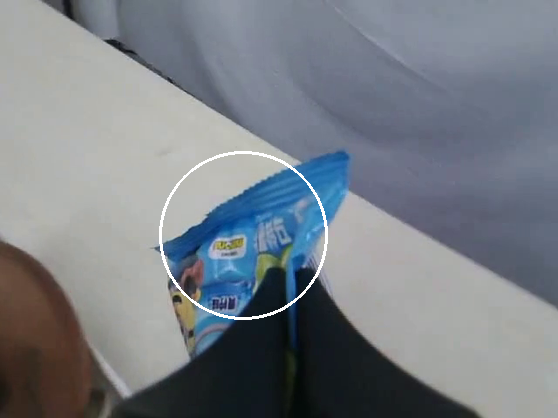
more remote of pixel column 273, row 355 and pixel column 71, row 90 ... Pixel column 71, row 90.
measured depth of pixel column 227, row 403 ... 5.6 cm.
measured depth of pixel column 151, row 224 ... 39.4 cm.
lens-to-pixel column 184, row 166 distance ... 42.5 cm.
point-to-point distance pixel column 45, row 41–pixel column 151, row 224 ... 24.5 cm.
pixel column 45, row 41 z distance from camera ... 46.6 cm.
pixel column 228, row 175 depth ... 42.9 cm.
